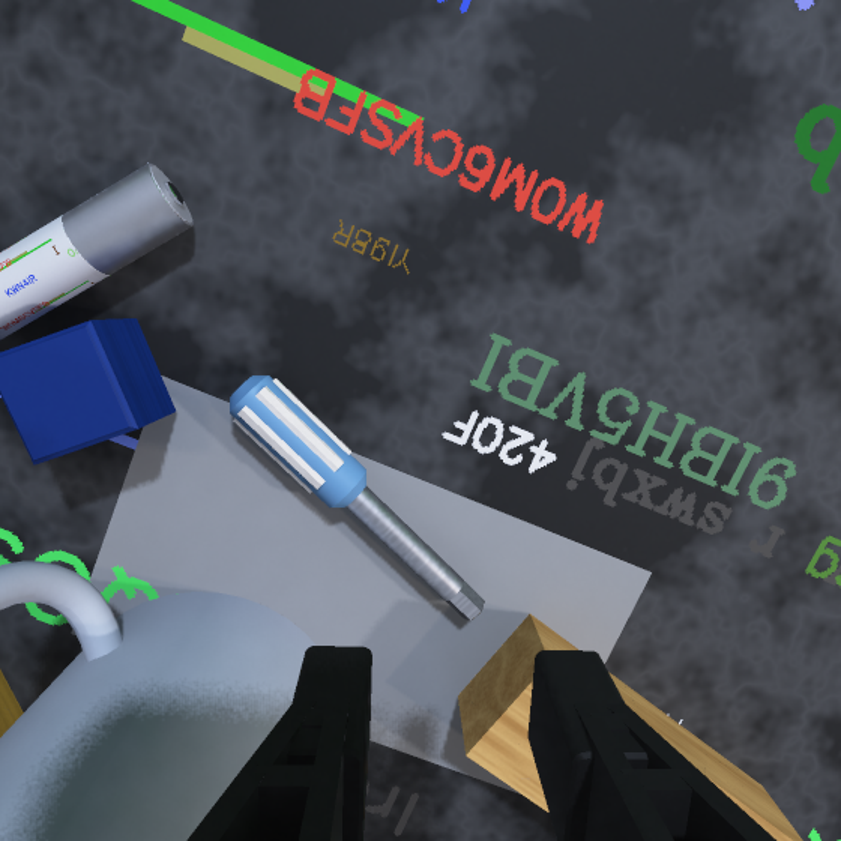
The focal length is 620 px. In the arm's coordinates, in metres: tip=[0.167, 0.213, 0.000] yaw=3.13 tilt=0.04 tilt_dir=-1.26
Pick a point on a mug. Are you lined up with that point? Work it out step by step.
Mug: at (141, 711)
Going straight down, the gripper lands at: (428, 498)
Error right in the image ≈ -0.065 m
Error up in the image ≈ -0.034 m
Image right, in the arm's axes = (cos(yaw), sin(yaw)) = (cos(3.13), sin(3.13)) = (-1.000, 0.012)
Image up, in the arm's axes = (-sin(yaw), cos(yaw)) = (-0.012, -1.000)
Move = error right · image right + error up · image up = -0.065 · (-1.000, 0.012) + (-0.034) · (-0.012, -1.000) = (0.065, 0.033) m
New position = tip + move = (0.167, 0.213) + (0.065, 0.033) = (0.232, 0.246) m
Distance to move = √(0.065² + 0.033²) = 0.073 m
Lined up (within 0.02 m)? 0.073 ≥ 0.02, so no
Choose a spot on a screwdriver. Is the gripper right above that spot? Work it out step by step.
Screwdriver: at (340, 481)
Going straight down, the gripper lands at: (428, 498)
Error right in the image ≈ -0.025 m
Error up in the image ≈ 0.010 m
Image right, in the arm's axes = (cos(yaw), sin(yaw)) = (cos(3.13), sin(3.13)) = (-1.000, 0.012)
Image up, in the arm's axes = (-sin(yaw), cos(yaw)) = (-0.012, -1.000)
Move = error right · image right + error up · image up = -0.025 · (-1.000, 0.012) + 0.010 · (-0.012, -1.000) = (0.025, -0.010) m
New position = tip + move = (0.167, 0.213) + (0.025, -0.010) = (0.192, 0.203) m
Distance to move = √(0.025² + (-0.010)²) = 0.027 m
Lined up (within 0.02 m)? 0.027 ≥ 0.02, so no
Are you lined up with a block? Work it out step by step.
Block: at (81, 386)
Going straight down, the gripper lands at: (428, 498)
Error right in the image ≈ -0.089 m
Error up in the image ≈ 0.036 m
Image right, in the arm's axes = (cos(yaw), sin(yaw)) = (cos(3.13), sin(3.13)) = (-1.000, 0.012)
Image up, in the arm's axes = (-sin(yaw), cos(yaw)) = (-0.012, -1.000)
Move = error right · image right + error up · image up = -0.089 · (-1.000, 0.012) + 0.036 · (-0.012, -1.000) = (0.089, -0.037) m
New position = tip + move = (0.167, 0.213) + (0.089, -0.037) = (0.256, 0.176) m
Distance to move = √(0.089² + (-0.037)²) = 0.096 m
Lined up (within 0.02 m)? 0.096 ≥ 0.02, so no
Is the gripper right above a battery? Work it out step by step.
Battery: at (89, 245)
Going straight down, the gripper lands at: (428, 498)
Error right in the image ≈ -0.091 m
Error up in the image ≈ 0.071 m
Image right, in the arm's axes = (cos(yaw), sin(yaw)) = (cos(3.13), sin(3.13)) = (-1.000, 0.012)
Image up, in the arm's axes = (-sin(yaw), cos(yaw)) = (-0.012, -1.000)
Move = error right · image right + error up · image up = -0.091 · (-1.000, 0.012) + 0.071 · (-0.012, -1.000) = (0.090, -0.072) m
New position = tip + move = (0.167, 0.213) + (0.090, -0.072) = (0.257, 0.141) m
Distance to move = √(0.090² + (-0.072)²) = 0.115 m
Lined up (within 0.02 m)? 0.115 ≥ 0.02, so no
